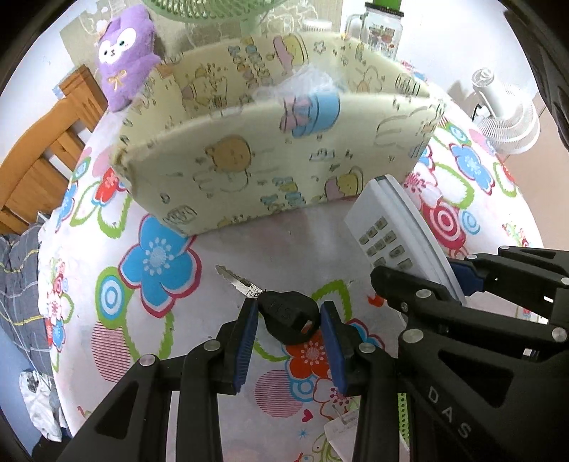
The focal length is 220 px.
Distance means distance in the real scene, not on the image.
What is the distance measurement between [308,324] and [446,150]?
0.263m

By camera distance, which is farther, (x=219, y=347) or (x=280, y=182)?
(x=280, y=182)

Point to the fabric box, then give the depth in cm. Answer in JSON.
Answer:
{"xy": [249, 171], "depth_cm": 10.8}

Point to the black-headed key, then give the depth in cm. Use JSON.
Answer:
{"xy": [288, 316], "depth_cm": 11.7}

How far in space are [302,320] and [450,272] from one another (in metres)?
0.084

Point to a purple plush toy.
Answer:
[125,53]

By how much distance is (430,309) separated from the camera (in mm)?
66

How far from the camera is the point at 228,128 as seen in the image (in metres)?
0.078

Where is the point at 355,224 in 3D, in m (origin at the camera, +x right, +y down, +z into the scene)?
(0.040, -0.014, 0.124)

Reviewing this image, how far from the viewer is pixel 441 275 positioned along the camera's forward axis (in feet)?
0.291

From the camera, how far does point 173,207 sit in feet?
0.381

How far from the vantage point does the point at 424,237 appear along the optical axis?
94mm

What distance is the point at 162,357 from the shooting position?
0.434ft

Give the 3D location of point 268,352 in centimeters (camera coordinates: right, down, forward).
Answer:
(-1.3, 7.0, 13.5)

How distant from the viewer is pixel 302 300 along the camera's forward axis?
12.2cm

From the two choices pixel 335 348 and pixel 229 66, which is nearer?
pixel 335 348

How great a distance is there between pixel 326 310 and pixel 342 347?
31 mm

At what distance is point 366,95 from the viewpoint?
0.264 feet

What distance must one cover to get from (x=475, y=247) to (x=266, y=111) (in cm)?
21.6

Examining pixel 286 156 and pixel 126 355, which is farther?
pixel 126 355
